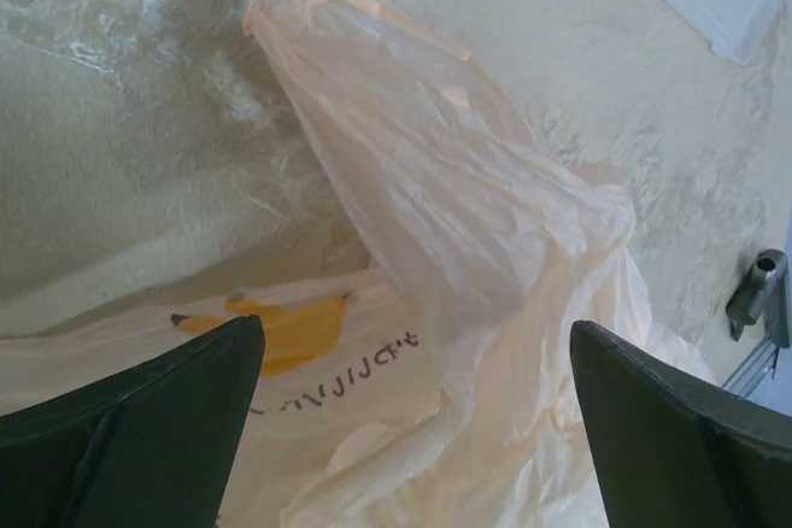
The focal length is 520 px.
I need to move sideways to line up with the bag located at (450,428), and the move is 1.0 cm right.
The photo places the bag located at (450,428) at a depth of 16.0 cm.
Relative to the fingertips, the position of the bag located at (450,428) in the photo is lower.
